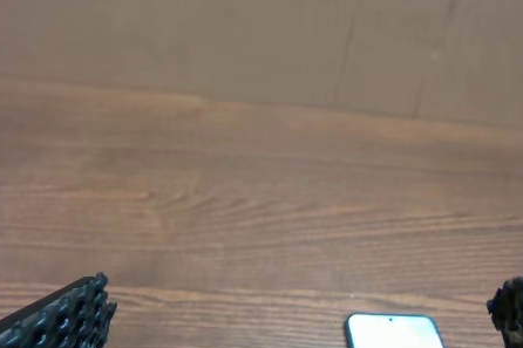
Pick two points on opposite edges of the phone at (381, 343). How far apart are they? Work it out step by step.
Real span ≈ 7.7 cm
Endpoints: (348, 343), (442, 343)
Span in pixels = 442 - 348 = 94 px
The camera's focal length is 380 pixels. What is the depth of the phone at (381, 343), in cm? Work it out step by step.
Depth = focal length × real span / span in pixels = 380 × 7.7 / 94 = 31.1 cm
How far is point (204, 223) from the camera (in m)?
0.39
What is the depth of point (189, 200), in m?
0.41
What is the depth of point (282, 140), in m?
0.54
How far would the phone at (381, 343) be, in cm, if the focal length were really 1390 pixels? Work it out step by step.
Depth = focal length × real span / span in pixels = 1390 × 7.7 / 94 = 113.9 cm
